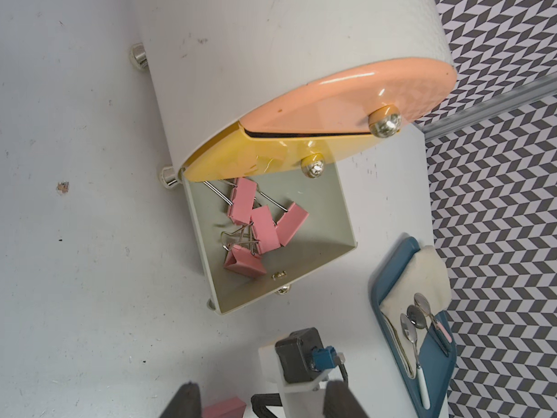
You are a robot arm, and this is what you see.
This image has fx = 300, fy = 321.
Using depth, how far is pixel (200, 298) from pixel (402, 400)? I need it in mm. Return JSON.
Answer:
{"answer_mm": 458}
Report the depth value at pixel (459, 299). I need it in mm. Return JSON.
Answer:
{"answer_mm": 797}
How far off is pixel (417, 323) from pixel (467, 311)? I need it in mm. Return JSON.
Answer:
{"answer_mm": 234}
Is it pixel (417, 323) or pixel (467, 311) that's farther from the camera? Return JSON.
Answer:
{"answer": "pixel (467, 311)"}
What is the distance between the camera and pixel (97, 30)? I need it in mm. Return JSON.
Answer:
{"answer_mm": 311}
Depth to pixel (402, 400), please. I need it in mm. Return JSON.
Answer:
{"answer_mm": 578}
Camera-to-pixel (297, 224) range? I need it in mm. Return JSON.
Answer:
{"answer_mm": 397}
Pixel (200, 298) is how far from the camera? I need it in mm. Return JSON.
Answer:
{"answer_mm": 335}
